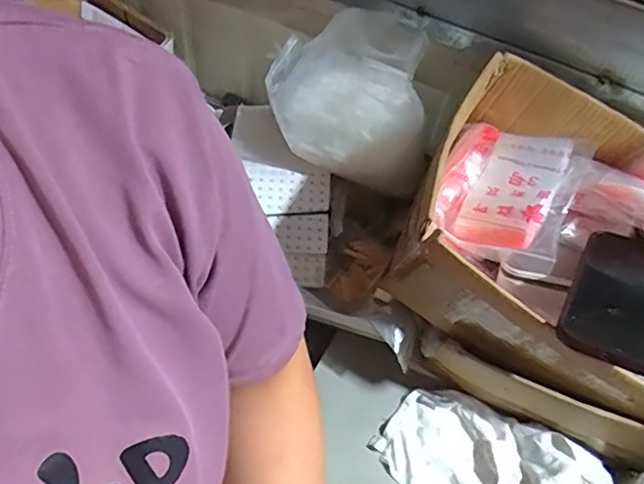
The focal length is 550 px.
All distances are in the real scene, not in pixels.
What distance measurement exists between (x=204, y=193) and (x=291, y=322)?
0.172 m

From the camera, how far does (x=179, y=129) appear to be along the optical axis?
24.6 cm

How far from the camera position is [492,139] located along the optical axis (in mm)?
597

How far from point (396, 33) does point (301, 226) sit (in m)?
0.235

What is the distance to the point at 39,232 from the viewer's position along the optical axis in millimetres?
209

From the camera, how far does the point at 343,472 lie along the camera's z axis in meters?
0.564

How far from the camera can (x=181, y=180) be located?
248 mm

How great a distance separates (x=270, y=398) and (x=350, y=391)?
0.228m

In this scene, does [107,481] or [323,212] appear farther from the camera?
[323,212]

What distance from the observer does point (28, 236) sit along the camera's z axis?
0.673 feet

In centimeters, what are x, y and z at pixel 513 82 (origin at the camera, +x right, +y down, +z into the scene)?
(20.4, -17.0, 58.5)

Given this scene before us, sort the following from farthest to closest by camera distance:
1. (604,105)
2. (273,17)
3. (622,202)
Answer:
(273,17), (604,105), (622,202)

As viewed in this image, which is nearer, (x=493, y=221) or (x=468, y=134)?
(x=493, y=221)

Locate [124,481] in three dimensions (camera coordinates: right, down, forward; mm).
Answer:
(-90, 109, 250)

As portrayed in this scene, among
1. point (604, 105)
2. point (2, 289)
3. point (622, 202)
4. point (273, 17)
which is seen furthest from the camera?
point (273, 17)

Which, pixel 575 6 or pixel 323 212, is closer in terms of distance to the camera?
pixel 575 6

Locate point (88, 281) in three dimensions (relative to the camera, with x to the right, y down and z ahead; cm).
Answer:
(-9.3, 1.6, 22.0)

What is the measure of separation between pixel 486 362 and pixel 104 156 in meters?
0.415

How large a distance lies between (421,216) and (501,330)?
12.6 centimetres

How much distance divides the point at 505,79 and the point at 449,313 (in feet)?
0.858

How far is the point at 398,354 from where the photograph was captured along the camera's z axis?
0.539m

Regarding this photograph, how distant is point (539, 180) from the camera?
0.536 meters

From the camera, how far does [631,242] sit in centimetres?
51.4
